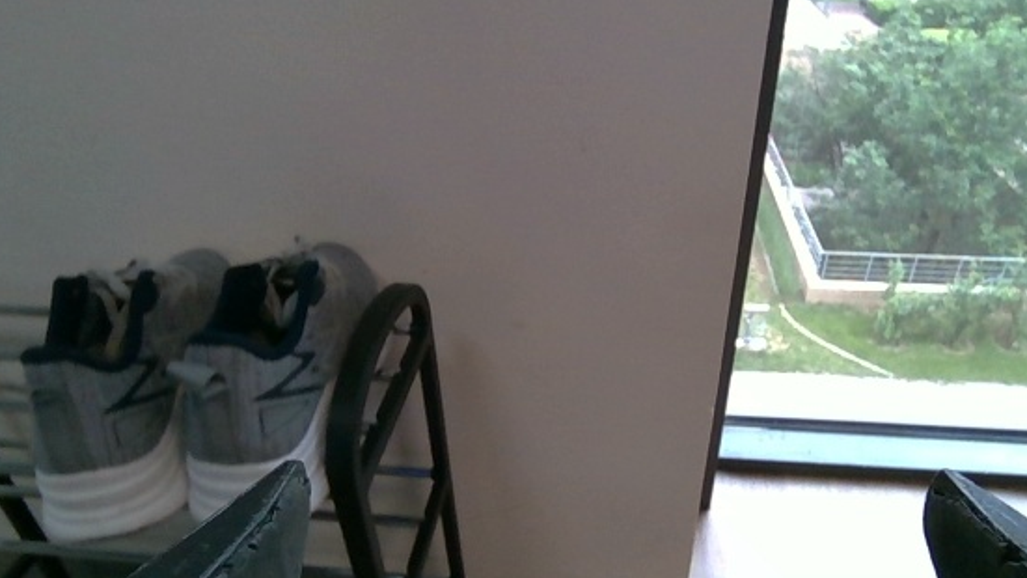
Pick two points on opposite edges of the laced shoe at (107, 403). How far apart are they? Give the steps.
Real size: about 17.2 cm
Endpoints: (83, 539), (132, 263)
Size in pixels = sqrt((132 - 83)^2 + (539 - 263)^2) = 280 px
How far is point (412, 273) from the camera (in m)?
0.539
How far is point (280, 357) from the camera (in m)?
0.413
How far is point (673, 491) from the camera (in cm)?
66.4
